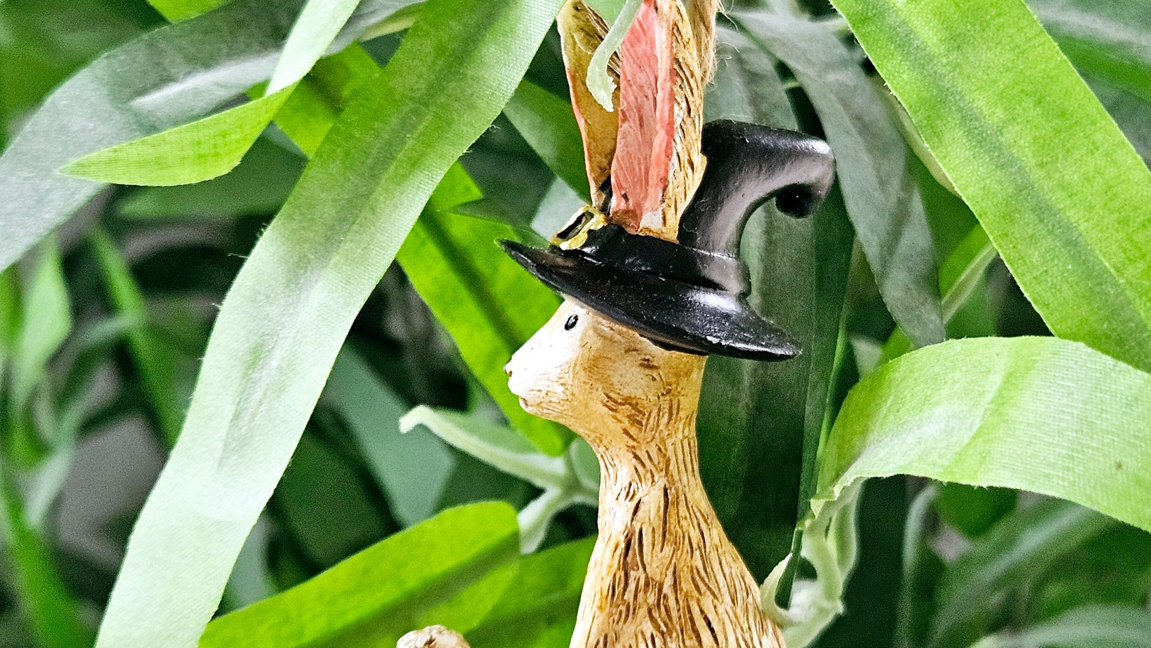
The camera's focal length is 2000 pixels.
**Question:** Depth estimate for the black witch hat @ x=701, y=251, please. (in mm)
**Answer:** The black witch hat @ x=701, y=251 sits about 188 mm away.

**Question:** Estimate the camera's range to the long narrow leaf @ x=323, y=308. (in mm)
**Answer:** The long narrow leaf @ x=323, y=308 sits about 179 mm away.

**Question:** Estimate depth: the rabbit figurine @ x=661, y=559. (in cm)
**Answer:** The camera is 19.2 cm from the rabbit figurine @ x=661, y=559.

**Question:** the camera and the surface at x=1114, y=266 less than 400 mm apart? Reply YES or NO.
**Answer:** YES

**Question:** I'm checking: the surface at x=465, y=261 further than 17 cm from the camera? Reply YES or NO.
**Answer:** YES

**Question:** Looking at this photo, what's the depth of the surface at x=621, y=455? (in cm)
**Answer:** It's about 19.6 cm away.

